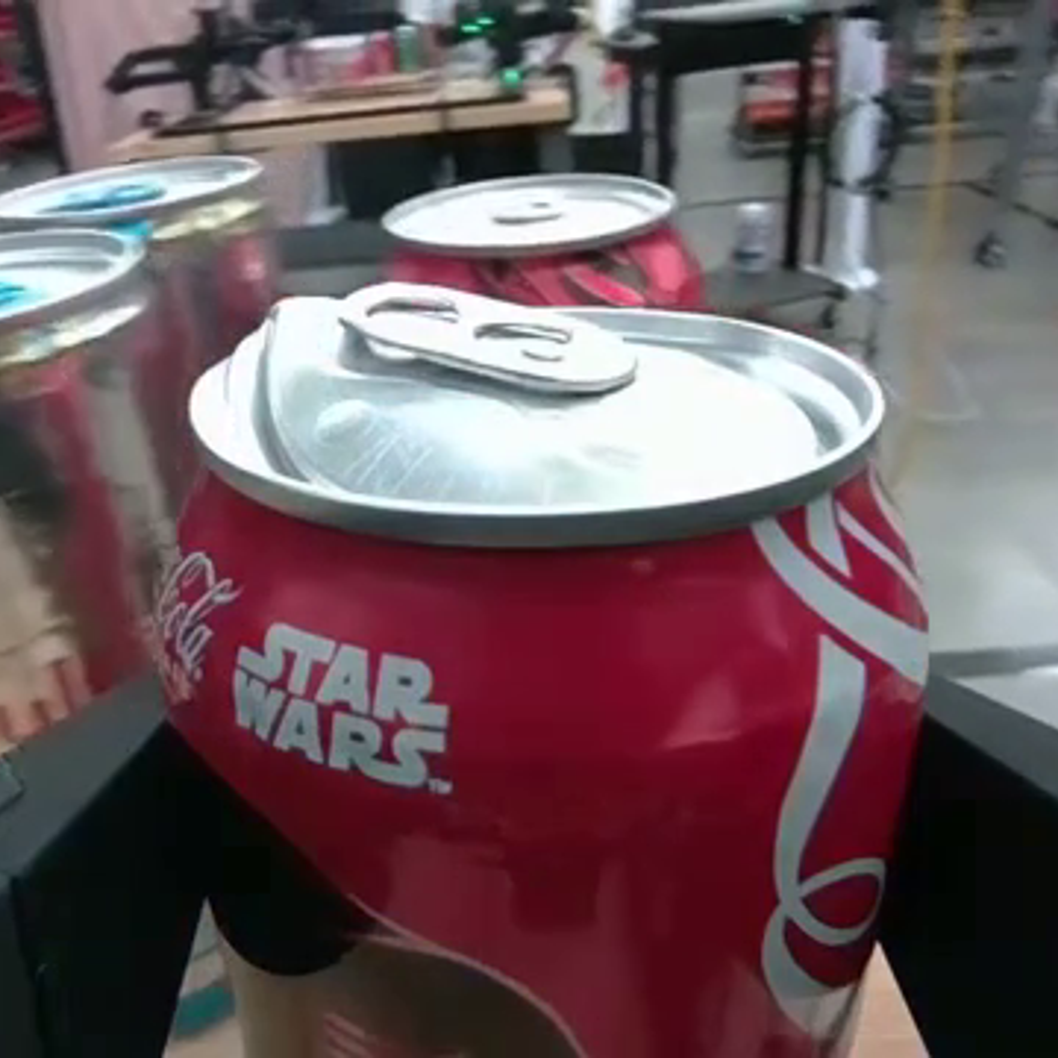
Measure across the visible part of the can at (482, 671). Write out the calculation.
Physical size ≈ 5.9 cm
Endpoints: (166, 671), (924, 671)
Size in the image = 924 − 166 = 758 px
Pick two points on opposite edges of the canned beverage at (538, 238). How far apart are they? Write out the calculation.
Physical size ≈ 5.3 cm
Endpoints: (388, 233), (682, 244)
Size in the image = √((682 − 388)² + (244 − 233)²) = 294 px
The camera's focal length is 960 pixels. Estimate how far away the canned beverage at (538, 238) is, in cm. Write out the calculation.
Depth = focal length × physical size / size in the image = 960 × 5.3 / 294 = 17.3 cm
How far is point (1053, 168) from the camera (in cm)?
393.3
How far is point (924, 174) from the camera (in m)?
3.696
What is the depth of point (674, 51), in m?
2.784
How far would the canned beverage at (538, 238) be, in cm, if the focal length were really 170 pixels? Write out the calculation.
Depth = focal length × physical size / size in the image = 170 × 5.3 / 294 = 3.1 cm
